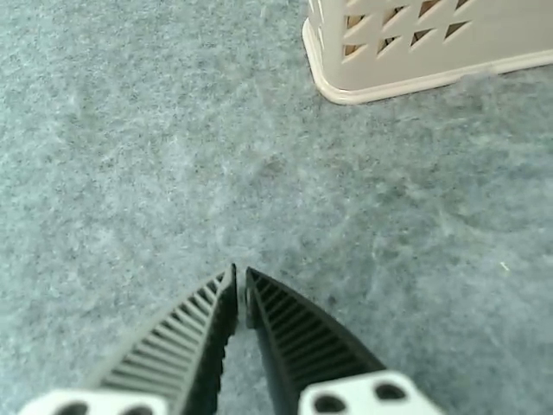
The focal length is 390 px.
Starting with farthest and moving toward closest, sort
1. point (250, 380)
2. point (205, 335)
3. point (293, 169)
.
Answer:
point (293, 169), point (250, 380), point (205, 335)

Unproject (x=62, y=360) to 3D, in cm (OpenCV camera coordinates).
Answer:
(-7.8, 6.0, 15.0)

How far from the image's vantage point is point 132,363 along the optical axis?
0.08m

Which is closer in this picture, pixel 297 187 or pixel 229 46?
pixel 297 187

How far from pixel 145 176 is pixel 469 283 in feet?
0.46

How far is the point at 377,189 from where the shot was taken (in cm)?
16.3

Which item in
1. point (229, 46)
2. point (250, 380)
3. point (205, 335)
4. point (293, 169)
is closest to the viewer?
point (205, 335)

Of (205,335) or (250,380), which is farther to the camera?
(250,380)

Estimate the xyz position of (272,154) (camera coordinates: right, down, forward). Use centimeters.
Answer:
(0.2, -2.2, 17.5)

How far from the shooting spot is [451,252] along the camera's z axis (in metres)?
0.15

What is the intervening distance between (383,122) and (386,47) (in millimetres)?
31

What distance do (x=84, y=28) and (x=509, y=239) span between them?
0.769ft

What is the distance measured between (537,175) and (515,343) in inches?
2.64

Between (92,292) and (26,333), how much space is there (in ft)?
0.09

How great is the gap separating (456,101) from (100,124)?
0.17m

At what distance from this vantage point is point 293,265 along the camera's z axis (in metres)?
0.15

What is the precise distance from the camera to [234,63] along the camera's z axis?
19.9 centimetres

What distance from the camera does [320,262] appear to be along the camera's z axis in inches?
6.07

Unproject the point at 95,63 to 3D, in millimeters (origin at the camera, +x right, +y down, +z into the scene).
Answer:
(-91, -74, 209)

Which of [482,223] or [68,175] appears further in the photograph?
[68,175]

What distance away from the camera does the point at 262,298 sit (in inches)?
4.39

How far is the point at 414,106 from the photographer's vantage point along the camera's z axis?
0.577 ft

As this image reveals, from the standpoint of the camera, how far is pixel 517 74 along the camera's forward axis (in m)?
0.18
